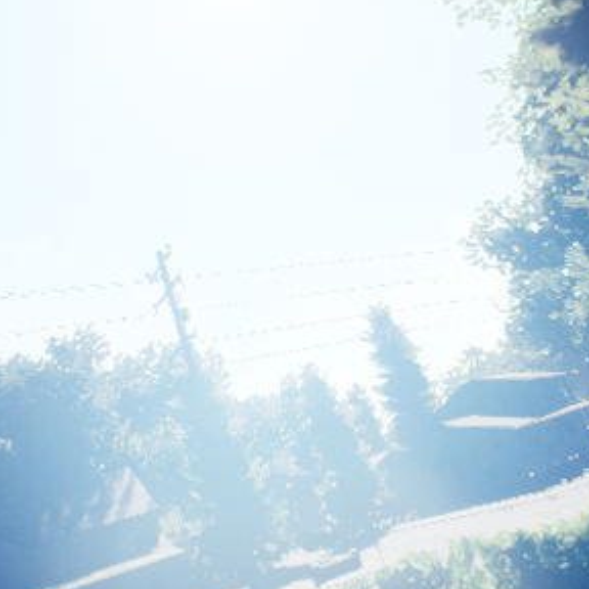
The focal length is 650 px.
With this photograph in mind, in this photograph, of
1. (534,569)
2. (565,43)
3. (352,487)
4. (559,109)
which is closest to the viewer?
(565,43)

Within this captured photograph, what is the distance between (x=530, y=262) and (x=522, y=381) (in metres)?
36.7

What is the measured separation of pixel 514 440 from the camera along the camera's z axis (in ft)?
179

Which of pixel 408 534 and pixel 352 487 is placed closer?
pixel 408 534

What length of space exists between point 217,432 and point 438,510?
1920cm

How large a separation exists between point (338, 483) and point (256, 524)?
18674 mm

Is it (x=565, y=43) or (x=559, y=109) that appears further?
(x=559, y=109)

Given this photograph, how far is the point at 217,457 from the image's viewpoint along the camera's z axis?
17640mm

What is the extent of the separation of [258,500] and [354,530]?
20.3 m

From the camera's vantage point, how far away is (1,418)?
61.6 m

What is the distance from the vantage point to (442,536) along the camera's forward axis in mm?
36996

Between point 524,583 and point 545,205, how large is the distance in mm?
16889

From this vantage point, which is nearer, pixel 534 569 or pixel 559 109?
pixel 534 569

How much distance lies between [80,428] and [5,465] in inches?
311

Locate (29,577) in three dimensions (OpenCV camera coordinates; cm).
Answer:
(-1849, 1956, 4440)

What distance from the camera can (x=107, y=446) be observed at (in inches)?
2351

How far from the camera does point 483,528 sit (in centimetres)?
3464

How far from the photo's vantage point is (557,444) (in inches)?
2406

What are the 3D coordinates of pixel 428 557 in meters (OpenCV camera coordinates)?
(3.40, 6.83, 17.43)

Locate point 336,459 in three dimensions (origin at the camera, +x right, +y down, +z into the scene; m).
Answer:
(3.49, 14.87, 59.87)

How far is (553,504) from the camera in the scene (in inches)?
1400

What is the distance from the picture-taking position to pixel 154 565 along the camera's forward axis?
43937mm

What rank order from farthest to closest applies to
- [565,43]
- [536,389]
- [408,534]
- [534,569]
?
1. [536,389]
2. [408,534]
3. [534,569]
4. [565,43]
